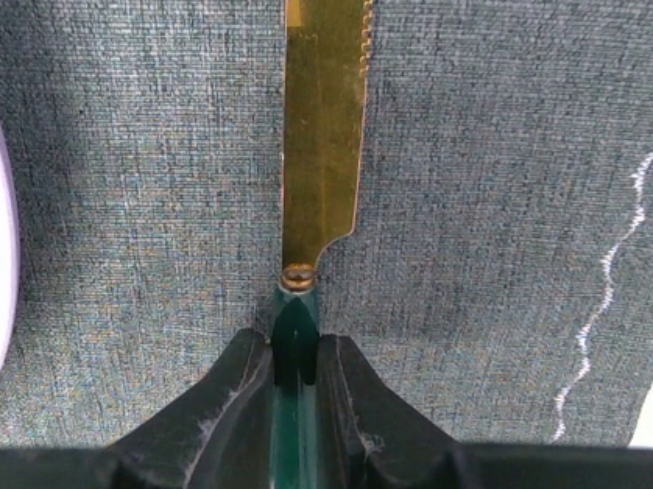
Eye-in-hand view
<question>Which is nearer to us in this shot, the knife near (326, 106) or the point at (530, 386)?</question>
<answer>knife near (326, 106)</answer>
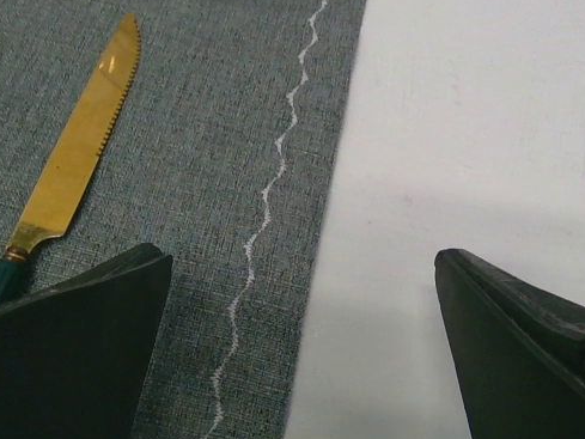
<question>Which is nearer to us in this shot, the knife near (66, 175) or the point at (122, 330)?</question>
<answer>point at (122, 330)</answer>
